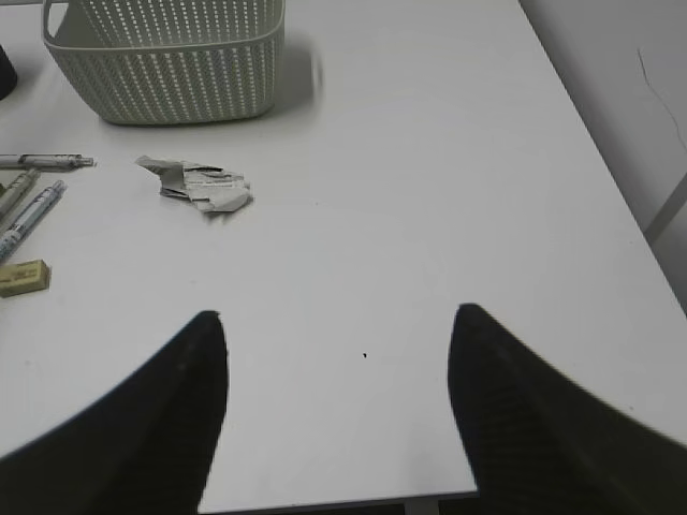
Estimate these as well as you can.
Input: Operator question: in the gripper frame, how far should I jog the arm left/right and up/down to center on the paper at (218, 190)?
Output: 9.8 centimeters left, 7.6 centimeters down
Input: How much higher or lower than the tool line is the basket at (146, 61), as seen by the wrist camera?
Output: 2.4 centimeters up
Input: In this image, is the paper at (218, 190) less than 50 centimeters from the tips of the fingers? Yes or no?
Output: Yes
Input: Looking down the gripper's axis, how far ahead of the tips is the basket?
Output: About 36.4 centimeters
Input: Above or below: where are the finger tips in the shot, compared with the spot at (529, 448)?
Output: Above
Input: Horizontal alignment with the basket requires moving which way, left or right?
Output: Left
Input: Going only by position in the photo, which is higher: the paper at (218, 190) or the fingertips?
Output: The paper at (218, 190)
